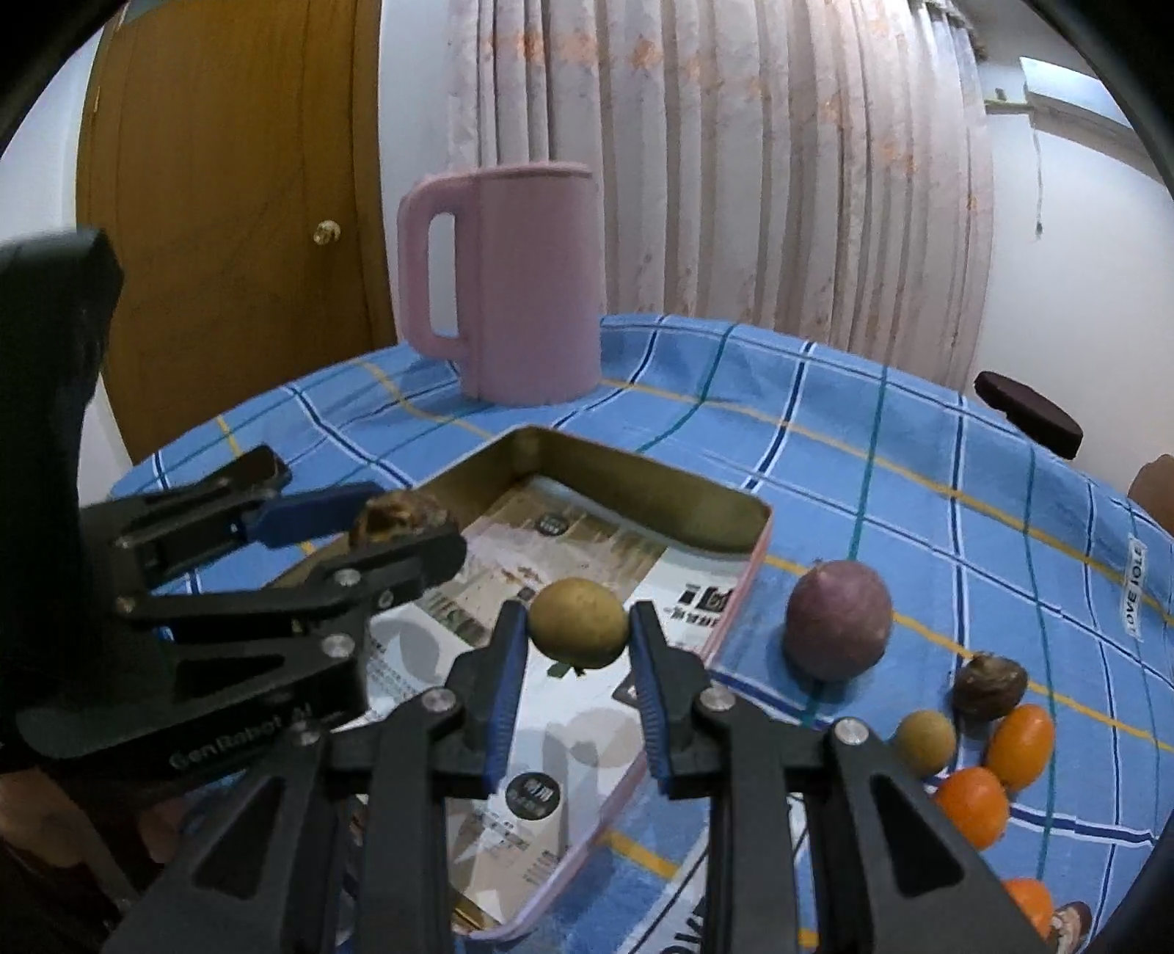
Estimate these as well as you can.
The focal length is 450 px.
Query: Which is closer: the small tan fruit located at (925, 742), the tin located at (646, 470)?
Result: The small tan fruit
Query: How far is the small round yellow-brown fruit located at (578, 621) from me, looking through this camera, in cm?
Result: About 10.8 centimeters
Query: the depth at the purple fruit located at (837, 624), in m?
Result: About 0.142 meters
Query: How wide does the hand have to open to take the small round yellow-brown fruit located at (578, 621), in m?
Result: About 0.027 meters
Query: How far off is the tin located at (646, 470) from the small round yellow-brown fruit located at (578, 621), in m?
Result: About 0.131 meters
